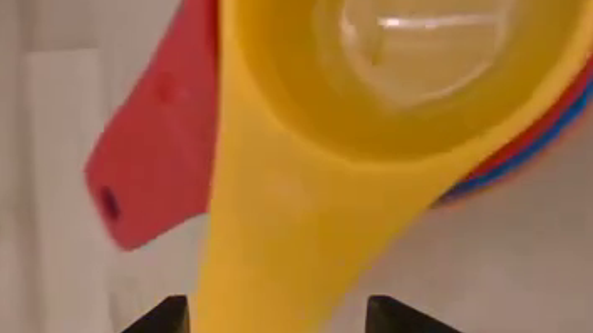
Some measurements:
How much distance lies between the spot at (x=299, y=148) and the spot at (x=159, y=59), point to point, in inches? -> 1.6 in.
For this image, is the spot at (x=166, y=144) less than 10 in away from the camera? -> Yep.
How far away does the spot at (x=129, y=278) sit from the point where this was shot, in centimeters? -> 21.2 cm.
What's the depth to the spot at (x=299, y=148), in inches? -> 4.1 in.
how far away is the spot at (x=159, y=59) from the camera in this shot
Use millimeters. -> 121 mm.
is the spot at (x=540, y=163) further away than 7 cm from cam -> Yep.
